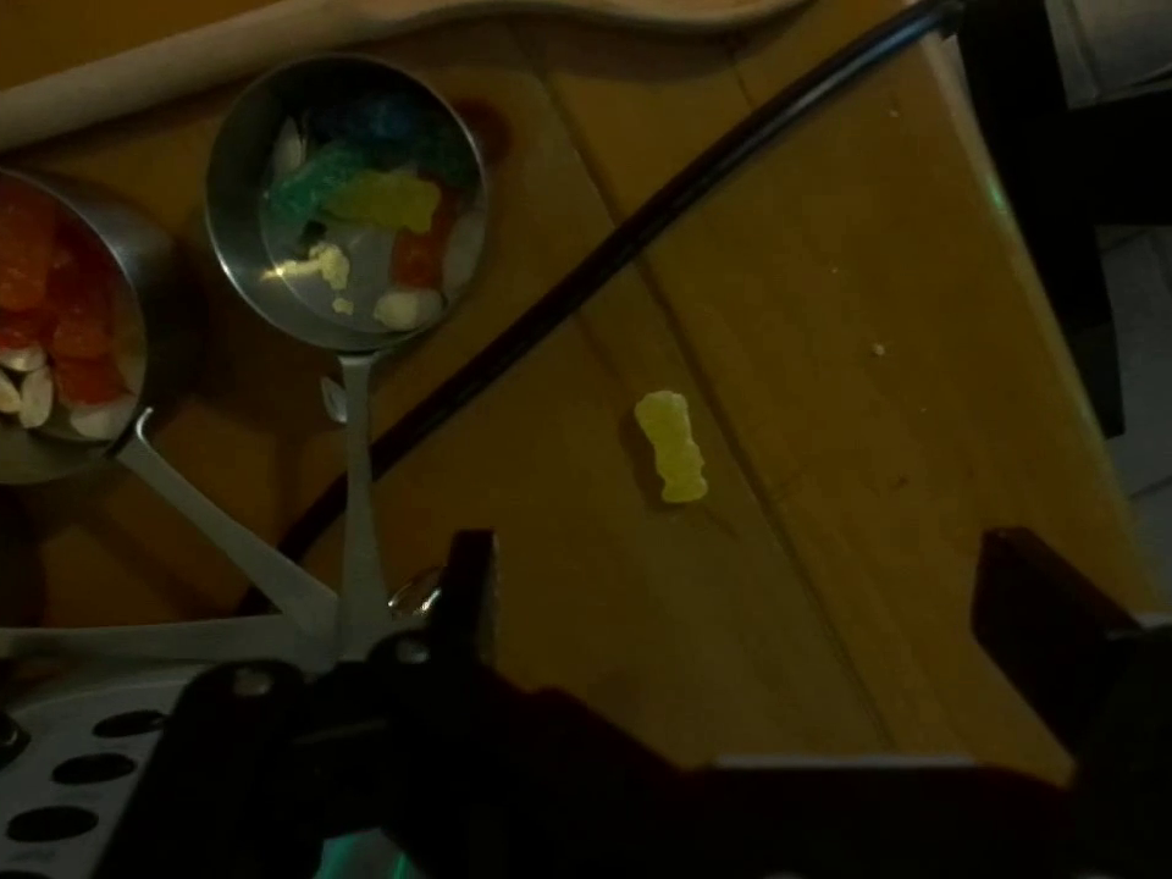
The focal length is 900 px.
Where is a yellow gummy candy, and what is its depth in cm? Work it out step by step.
Location: (662, 407)
Edges: (656, 392), (687, 501)
Apparent size = √((687 - 656)² + (501 - 392)²) = 113 px
Physical size ≈ 2.9 cm
Distance = focal length · physical size / apparent size = 900 · 2.9 / 113 = 23.1 cm
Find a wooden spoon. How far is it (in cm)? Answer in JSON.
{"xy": [104, 89], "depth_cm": 20.3}
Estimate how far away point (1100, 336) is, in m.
0.91
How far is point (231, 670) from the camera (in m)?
0.11
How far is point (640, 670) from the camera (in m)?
0.24
